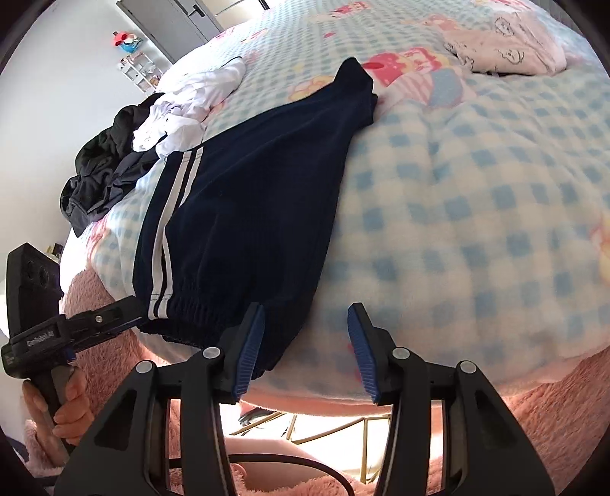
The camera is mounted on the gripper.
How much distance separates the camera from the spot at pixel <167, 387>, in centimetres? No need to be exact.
6 cm
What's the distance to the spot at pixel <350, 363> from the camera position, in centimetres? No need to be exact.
13 cm
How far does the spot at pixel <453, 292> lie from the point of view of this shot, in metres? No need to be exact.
0.10 m
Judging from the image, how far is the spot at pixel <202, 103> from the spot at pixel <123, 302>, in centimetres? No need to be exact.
37 cm
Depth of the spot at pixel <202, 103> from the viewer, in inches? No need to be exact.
14 in
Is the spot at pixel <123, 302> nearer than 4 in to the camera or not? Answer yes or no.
No
